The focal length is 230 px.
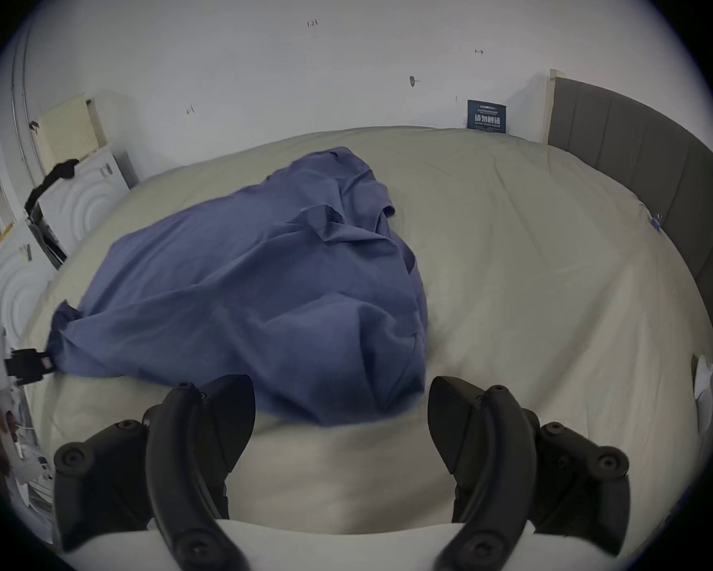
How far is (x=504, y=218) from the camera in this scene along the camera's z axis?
25.7 cm

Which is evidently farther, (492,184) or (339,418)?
(492,184)

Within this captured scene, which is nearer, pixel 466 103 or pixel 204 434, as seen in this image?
pixel 204 434

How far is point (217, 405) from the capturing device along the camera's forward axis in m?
0.081

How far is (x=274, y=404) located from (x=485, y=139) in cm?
79.7

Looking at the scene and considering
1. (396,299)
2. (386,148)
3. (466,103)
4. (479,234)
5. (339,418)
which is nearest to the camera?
(339,418)

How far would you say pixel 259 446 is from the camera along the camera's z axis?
0.122m

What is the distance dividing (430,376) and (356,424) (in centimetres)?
6.2

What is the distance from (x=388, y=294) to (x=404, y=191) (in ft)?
0.616

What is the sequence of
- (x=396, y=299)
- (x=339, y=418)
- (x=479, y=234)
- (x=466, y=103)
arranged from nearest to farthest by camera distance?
(x=339, y=418)
(x=396, y=299)
(x=479, y=234)
(x=466, y=103)

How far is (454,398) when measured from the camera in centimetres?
9.8

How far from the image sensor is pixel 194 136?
0.759 meters

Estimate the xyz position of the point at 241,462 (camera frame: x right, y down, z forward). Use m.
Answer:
(-0.076, 0.122, 0.114)

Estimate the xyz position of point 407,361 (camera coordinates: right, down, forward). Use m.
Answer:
(0.038, 0.057, 0.164)

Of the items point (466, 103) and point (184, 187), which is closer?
point (184, 187)

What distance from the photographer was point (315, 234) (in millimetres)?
256

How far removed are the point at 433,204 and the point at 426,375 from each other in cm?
22.6

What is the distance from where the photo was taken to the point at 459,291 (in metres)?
0.193

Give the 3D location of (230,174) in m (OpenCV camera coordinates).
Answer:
(-0.329, -0.288, 0.496)

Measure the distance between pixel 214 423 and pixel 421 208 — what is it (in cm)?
29.9

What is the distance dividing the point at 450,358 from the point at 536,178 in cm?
43.9

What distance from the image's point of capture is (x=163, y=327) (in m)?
0.203

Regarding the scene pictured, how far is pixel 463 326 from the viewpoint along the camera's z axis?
0.171m
